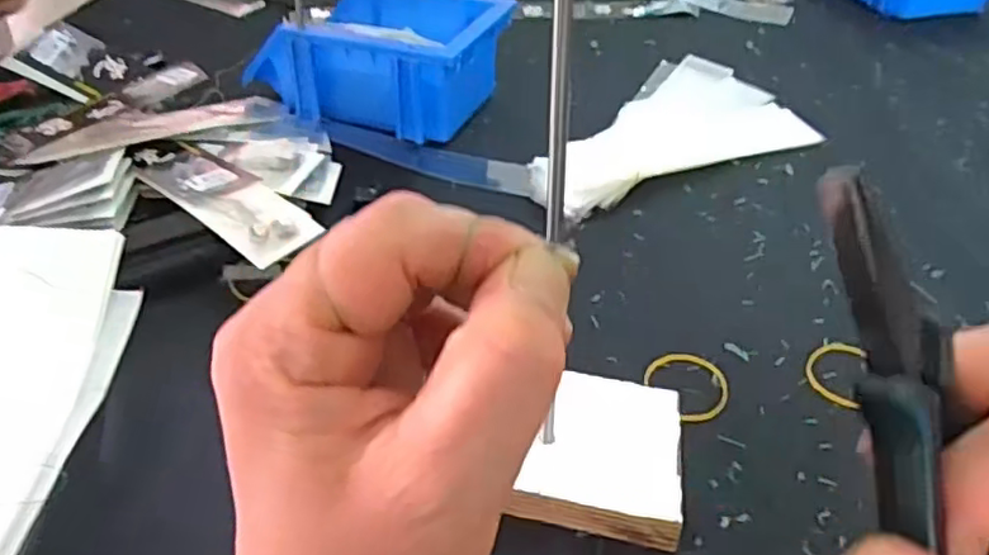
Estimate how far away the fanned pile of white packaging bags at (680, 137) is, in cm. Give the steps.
Opposite edges: (565, 215), (819, 132)
Actual size ≈ 20.2 cm
Size in pixels = sqrt((819 - 565)^2 + (215 - 132)^2) = 267 px
Focal length ≈ 750 px
Depth = focal length * actual size / size in pixels = 750 * 20.2 / 267 = 56.7 cm
